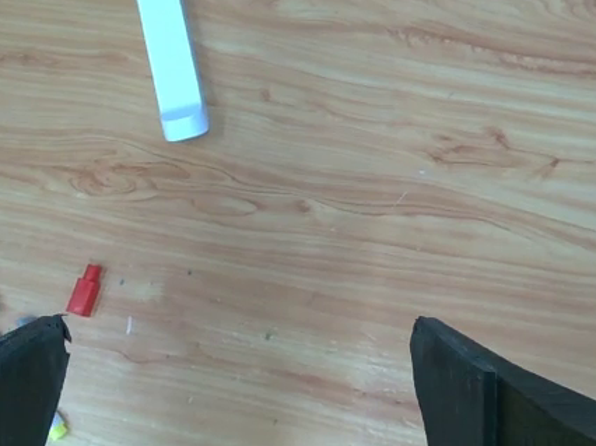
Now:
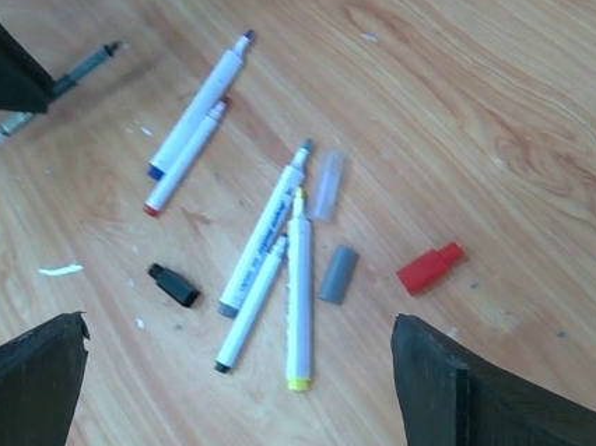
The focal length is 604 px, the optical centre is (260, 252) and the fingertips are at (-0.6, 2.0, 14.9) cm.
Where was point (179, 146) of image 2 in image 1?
out of view
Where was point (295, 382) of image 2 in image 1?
[55, 432]
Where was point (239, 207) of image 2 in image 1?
out of view
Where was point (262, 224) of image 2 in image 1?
out of view
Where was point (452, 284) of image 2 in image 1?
[108, 291]
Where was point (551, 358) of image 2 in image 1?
[194, 290]
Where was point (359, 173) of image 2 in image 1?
out of view
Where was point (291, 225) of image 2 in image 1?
out of view
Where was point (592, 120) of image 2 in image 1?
[118, 134]
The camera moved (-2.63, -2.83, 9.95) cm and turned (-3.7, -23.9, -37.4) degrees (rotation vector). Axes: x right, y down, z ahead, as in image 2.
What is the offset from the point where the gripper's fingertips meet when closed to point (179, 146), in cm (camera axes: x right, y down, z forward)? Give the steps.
In image 1: out of view, so can't triangulate
Estimated depth ≈ 37.4 cm
Right of the camera = (x − centre x) × depth / focal length = (179 − 260) × 37.4 / 604 = -5.0 cm
Down from the camera = (y − centre y) × depth / focal length = (146 − 252) × 37.4 / 604 = -6.6 cm
From the fingertips = (right, down, depth) − fingertips = (-5.0, -6.6, 37.4) − (-0.6, 2.0, 14.9) = (-4.4, -8.6, 22.5) cm
Would the fingertips close on that exact spot? no
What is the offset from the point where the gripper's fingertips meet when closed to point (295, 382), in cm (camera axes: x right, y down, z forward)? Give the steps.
In image 1: (55, 432)
Lens distortion: small
Without the rotation = (55, 432) rotated by (3.7, 23.9, 37.4) degrees = (250, 310)
Shift in y = 310 − 382 = -72 px
Pixels from centre = 310 − 252 = 58 px
Depth = (focal length × move down − pixels from centre × move ahead) / shift = (604 × (-2.83) − 58 × 9.95) / (-72) = (-1709.32 − 577.1) / (-72) = -2286.42 / (-72) = 31.8 cm
Right of the camera = (x − centre x) × depth / focal length = (295 − 260) × 31.8 / 604 = 1.8 cm
Down from the camera = (y − centre y) × depth / focal length = (382 − 252) × 31.8 / 604 = 6.8 cm
From the fingertips = (right, down, depth) − fingertips = (1.8, 6.8, 31.8) − (-0.6, 2.0, 14.9) = (2.4, 4.8, 16.9) cm
Would the fingertips close on that exact spot? no
